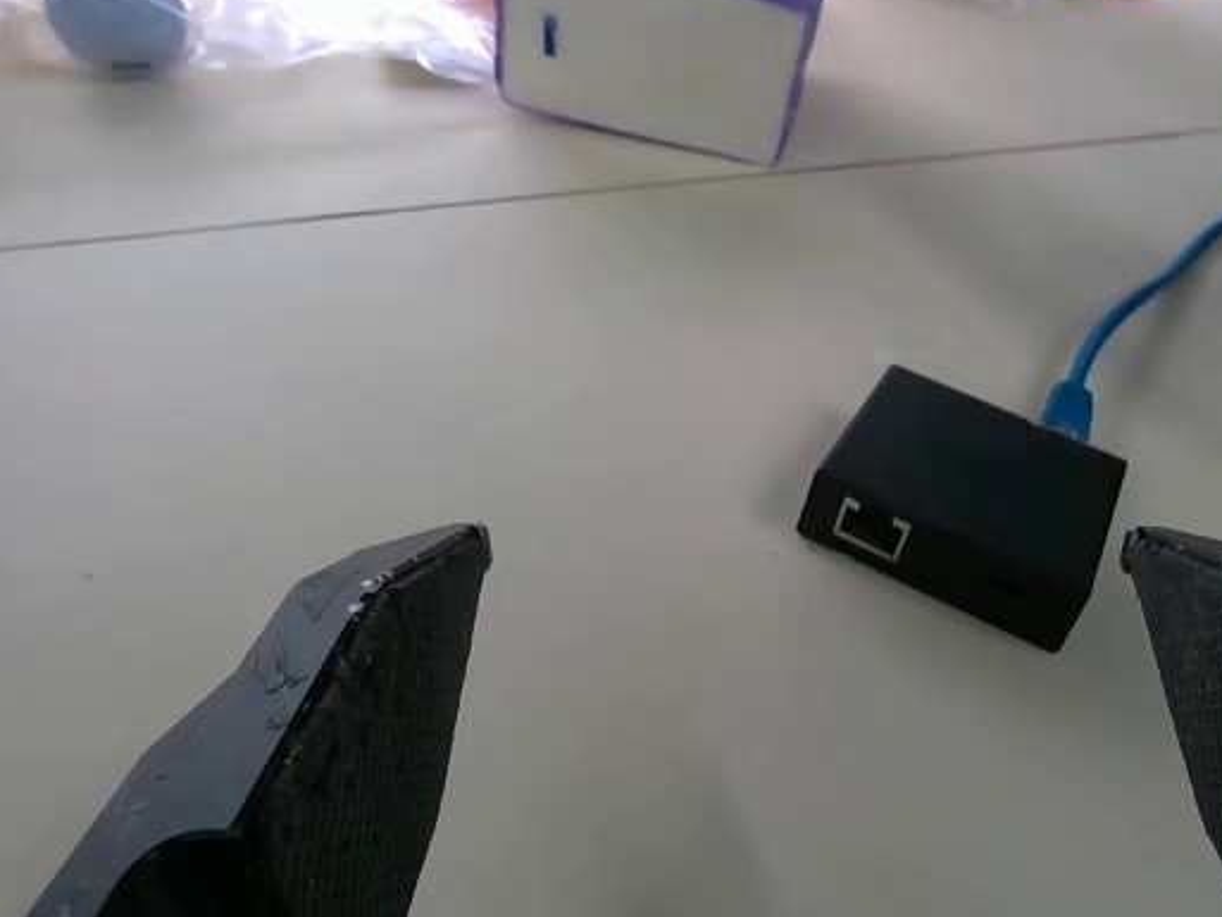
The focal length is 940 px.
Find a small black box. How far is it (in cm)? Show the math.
Location: (946, 491)
Edges: (839, 441), (1098, 561)
Apparent size = √((1098 − 839)² + (561 − 441)²) = 285 px
True size ≈ 5.3 cm
Distance from the camera = focal length × true size ÷ apparent size = 940 × 5.3 ÷ 285 = 17.5 cm
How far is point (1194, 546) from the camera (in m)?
0.089
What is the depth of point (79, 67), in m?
0.253
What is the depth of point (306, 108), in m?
0.261
